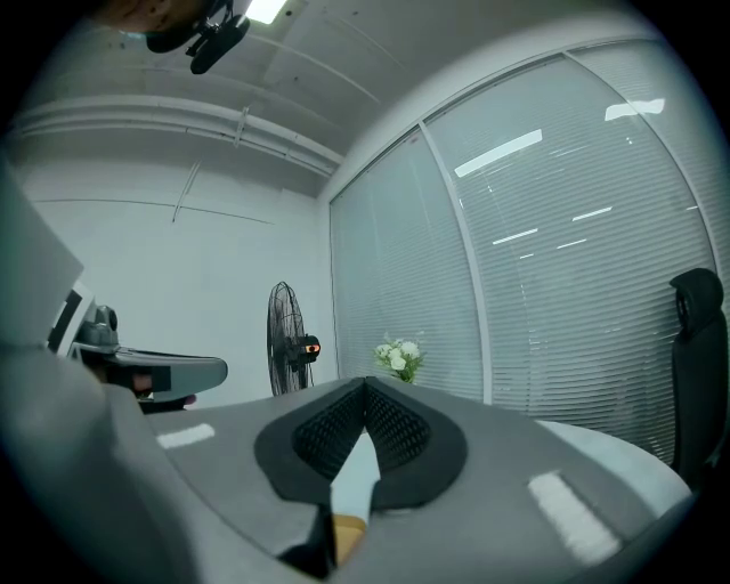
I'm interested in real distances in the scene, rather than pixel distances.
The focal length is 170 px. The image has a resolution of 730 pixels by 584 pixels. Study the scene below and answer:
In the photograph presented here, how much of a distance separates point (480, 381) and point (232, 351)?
1.540 metres

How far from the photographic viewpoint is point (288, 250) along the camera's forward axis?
1516mm

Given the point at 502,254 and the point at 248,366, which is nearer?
the point at 502,254

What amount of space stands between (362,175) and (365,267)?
0.799 metres

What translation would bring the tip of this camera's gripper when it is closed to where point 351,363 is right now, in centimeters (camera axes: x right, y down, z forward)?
(-9.3, 48.4, 112.8)

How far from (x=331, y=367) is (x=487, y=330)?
119.7cm

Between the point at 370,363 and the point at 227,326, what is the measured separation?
1.083 meters

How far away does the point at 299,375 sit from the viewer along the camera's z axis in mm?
909

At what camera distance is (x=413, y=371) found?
0.517 m

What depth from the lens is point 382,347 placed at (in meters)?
0.568

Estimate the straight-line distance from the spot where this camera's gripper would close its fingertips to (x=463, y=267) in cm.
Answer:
75.3

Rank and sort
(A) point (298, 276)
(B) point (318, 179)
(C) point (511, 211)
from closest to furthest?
(C) point (511, 211)
(A) point (298, 276)
(B) point (318, 179)

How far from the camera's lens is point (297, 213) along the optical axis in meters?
1.665

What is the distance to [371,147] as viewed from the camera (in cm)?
117.0

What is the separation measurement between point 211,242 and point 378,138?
1600 millimetres

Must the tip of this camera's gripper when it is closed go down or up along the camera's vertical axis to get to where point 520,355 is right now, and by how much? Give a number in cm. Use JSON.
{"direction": "down", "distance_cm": 18.7}

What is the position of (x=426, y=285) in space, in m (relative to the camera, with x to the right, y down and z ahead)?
(0.305, -0.030, 0.835)

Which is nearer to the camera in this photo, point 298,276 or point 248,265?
point 248,265

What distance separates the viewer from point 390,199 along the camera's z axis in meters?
1.032

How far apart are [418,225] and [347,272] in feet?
2.159

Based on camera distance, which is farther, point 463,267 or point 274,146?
point 274,146

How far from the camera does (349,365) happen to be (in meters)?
1.258

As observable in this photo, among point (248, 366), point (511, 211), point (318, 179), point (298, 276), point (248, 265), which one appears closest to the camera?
point (511, 211)

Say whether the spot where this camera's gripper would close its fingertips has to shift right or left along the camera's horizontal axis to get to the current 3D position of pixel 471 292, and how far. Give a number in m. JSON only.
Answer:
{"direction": "right", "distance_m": 0.460}

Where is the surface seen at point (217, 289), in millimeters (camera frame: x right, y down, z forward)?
(-1136, -20, 1086)

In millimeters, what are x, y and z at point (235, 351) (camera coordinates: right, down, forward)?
(-963, 447, 1066)

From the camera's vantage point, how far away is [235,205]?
4.199ft
